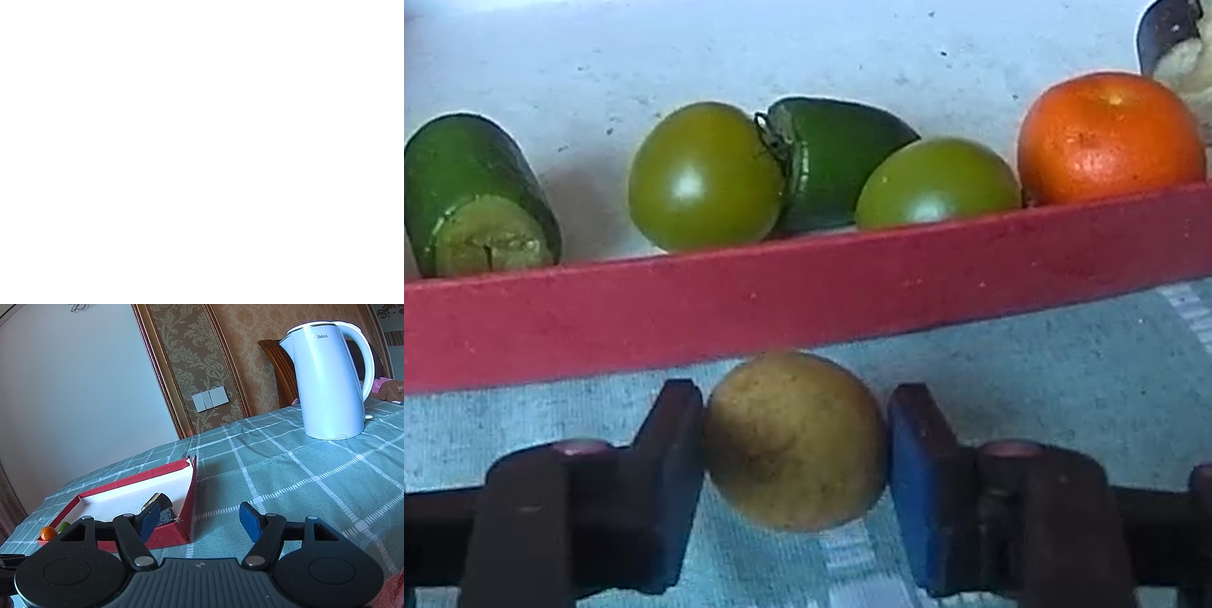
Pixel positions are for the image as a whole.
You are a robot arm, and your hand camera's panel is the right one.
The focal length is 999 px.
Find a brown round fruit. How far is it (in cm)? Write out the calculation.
Position in the image: (794, 438)
Endpoints: (796, 353), (796, 532)
Size in pixels = 532 - 353 = 179 px
True size ≈ 2.7 cm
Distance = focal length * true size / size in pixels = 999 * 2.7 / 179 = 15.1 cm
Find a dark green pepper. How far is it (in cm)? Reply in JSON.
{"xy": [838, 155], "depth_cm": 22.1}
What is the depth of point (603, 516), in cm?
9.6
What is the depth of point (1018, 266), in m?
0.199
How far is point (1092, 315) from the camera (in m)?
0.210
